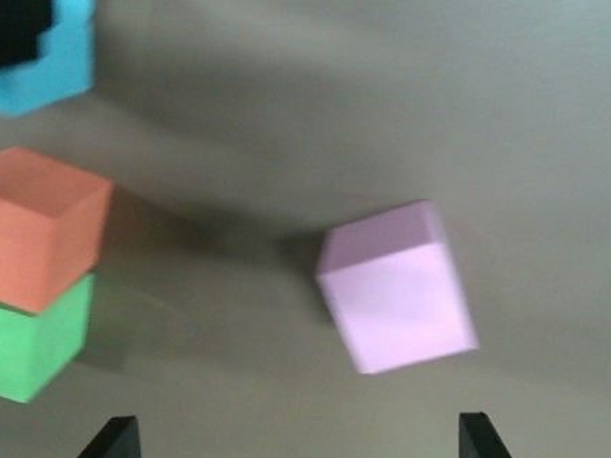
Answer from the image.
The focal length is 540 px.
**If the centre marker had to be moved to sit on the orange block at (20, 227), should the marker go left or right?**
Left

**Someone faces the lens and wants the pink block at (398, 286). Starting from the orange block at (20, 227), which way should they reach, their left or right?**
Left

**For someone standing opposite the camera and facing it, is the light blue block at (70, 39) to their right or left of the pink block at (398, 286)?**
Right

**Would a line sliding down from the top of the photo reach the light blue block at (70, 39) before the pink block at (398, 286)?**
Yes

